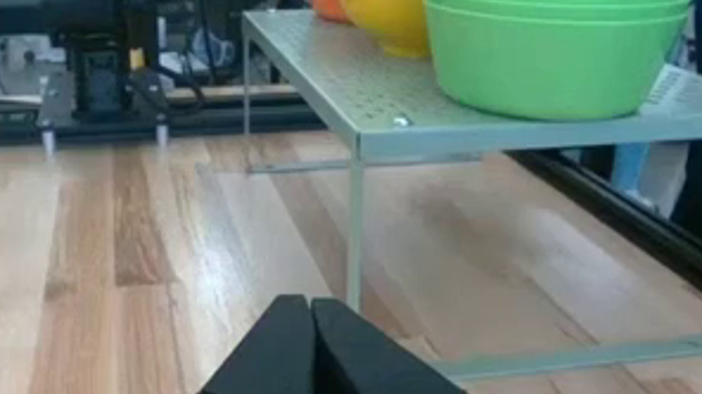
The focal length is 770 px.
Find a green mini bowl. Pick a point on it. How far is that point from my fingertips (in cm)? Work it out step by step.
Where the fingertips would meet: at (321, 328), depth ≈ 10.9 cm
Green mini bowl: at (530, 70), depth ≈ 32.9 cm
Forward = object depth - fingertip depth = 32.9 - 10.9 = 22.0 cm
Right of the fingertips ≈ 11.1 cm
Down from the fingertips ≈ -7.3 cm
Total distance = √(forward² + right² + down²) = √(22.0² + 11.1² + (-7.3)²) = 25.7 cm
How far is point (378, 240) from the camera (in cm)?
54.0
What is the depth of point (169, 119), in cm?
73.3
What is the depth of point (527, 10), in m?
0.316
